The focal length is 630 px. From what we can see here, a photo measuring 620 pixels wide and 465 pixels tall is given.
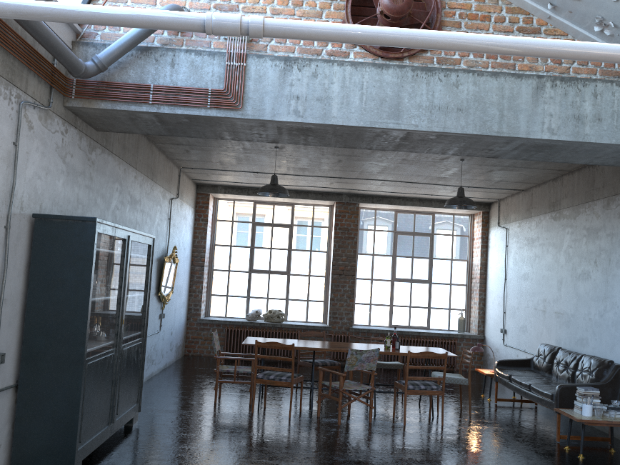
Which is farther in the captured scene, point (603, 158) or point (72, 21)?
point (603, 158)

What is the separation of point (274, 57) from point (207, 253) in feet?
29.6

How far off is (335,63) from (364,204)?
28.2 feet

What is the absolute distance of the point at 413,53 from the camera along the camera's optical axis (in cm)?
647

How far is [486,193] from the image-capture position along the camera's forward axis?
13244 mm

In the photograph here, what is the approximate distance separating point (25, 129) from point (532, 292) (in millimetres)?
9283

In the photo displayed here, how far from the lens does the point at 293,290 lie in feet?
50.2

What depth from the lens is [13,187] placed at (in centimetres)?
530

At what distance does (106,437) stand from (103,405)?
16.6 inches

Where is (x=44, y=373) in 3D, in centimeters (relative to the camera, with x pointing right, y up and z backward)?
(-232, -123, -560)

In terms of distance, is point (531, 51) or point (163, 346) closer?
point (531, 51)

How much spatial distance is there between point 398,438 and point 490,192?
6.92 meters

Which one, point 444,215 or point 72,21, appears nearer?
point 72,21

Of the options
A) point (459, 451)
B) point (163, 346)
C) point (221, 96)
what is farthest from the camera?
point (163, 346)

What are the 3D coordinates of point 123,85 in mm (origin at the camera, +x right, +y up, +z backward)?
(-1846, 1461, -6309)

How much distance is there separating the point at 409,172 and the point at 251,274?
18.0ft

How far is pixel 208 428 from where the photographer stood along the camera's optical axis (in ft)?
25.1

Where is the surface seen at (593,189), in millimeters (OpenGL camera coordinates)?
(4289, 647, -9485)

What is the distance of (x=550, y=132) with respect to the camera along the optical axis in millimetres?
6398

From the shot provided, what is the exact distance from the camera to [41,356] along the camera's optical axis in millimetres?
5608

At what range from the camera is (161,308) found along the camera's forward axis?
11.6 m

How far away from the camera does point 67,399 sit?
558 centimetres

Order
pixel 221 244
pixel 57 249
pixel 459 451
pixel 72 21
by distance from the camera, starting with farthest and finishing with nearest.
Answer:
1. pixel 221 244
2. pixel 459 451
3. pixel 57 249
4. pixel 72 21
